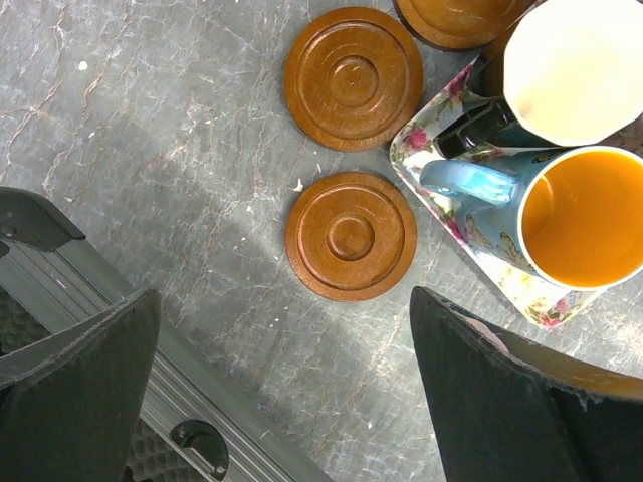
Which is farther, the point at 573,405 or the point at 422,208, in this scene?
the point at 422,208

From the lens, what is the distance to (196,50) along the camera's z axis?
34.4 cm

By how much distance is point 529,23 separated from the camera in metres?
0.24

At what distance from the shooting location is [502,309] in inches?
15.41

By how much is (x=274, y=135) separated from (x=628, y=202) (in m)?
0.25

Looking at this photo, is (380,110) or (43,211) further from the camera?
(380,110)

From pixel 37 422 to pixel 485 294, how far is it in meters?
0.37

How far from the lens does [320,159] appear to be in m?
0.36

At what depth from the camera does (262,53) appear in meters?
0.35

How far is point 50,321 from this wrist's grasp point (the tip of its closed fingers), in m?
0.12

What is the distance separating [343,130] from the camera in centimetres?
35.0

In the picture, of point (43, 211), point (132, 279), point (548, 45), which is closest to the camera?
point (43, 211)

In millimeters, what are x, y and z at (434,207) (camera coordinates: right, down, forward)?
(93, -28, 371)

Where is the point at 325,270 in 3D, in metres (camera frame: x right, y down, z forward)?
(0.002, 0.025, 0.369)

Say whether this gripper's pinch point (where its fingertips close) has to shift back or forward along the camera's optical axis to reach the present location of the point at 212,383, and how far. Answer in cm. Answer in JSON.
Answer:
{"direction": "forward", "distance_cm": 6.8}

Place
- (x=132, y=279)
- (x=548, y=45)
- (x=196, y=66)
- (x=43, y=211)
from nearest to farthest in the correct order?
(x=43, y=211)
(x=548, y=45)
(x=196, y=66)
(x=132, y=279)

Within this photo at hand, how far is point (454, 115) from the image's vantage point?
0.36 metres

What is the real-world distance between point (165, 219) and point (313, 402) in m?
0.21

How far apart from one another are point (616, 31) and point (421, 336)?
0.718ft

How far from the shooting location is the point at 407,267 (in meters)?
0.37

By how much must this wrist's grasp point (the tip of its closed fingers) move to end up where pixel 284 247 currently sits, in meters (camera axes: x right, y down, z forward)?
(-0.019, -0.014, 0.224)

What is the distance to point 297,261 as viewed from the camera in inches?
14.38

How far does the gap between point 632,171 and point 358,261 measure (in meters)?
0.19

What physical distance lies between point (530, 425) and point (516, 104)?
21.6 cm

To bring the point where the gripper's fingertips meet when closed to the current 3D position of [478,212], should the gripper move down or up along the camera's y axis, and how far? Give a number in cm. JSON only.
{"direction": "up", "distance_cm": 3.9}

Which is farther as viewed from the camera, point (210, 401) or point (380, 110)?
point (380, 110)

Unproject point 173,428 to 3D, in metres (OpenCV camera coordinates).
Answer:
(-0.069, 0.088, 0.197)
